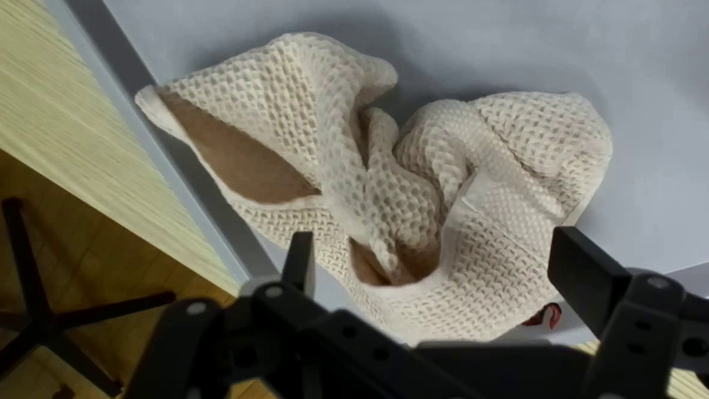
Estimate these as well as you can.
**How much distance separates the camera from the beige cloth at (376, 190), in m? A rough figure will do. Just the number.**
0.17

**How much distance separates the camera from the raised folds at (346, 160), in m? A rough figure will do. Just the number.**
0.17

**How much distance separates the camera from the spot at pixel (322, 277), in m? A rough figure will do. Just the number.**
0.28

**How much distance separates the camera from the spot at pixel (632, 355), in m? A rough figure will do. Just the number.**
0.08

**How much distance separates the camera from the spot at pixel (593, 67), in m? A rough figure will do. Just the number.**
0.20

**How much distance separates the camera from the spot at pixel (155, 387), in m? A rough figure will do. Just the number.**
0.08

